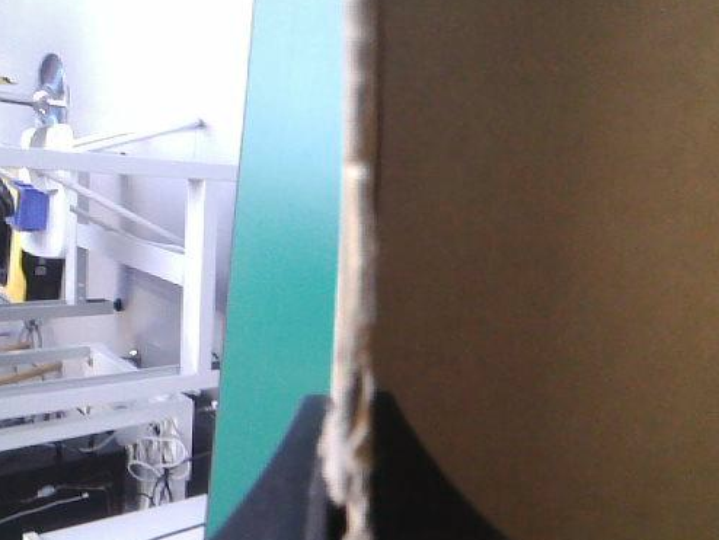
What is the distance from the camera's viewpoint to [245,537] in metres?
0.077

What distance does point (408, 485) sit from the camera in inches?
3.43

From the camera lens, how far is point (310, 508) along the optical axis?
0.270ft

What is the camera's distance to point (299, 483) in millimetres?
88

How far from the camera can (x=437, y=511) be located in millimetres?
82

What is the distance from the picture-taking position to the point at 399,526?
0.258ft

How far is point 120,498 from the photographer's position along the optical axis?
1814 millimetres

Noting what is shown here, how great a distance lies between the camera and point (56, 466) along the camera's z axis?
1.682 m
